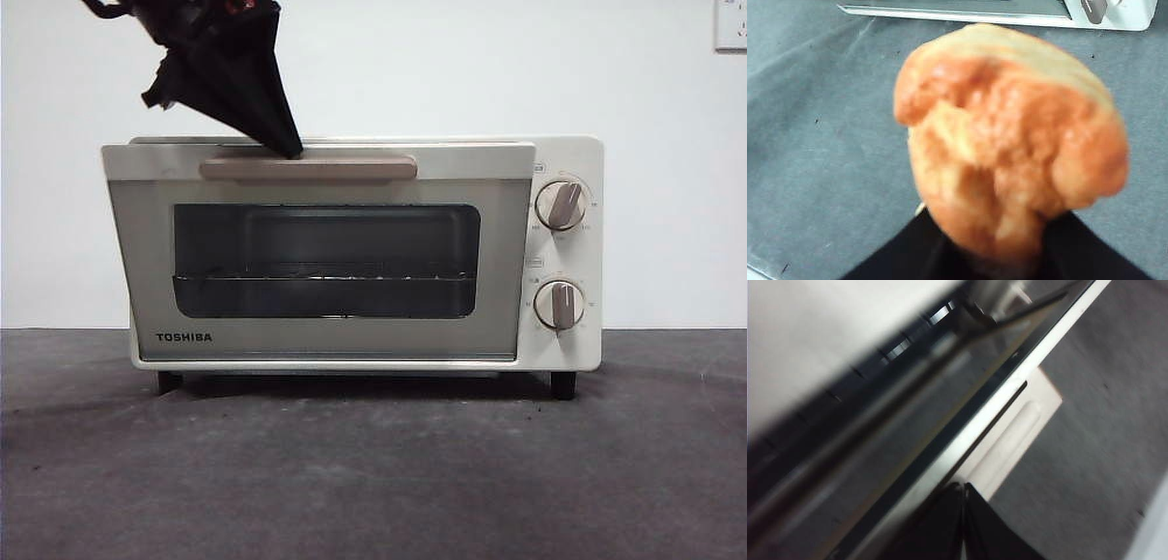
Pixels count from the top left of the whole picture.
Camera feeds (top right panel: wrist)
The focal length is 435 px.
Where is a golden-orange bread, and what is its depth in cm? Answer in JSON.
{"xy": [1009, 142], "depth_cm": 7.9}
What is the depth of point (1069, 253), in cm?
7.9
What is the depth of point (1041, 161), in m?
0.080
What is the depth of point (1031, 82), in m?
0.082
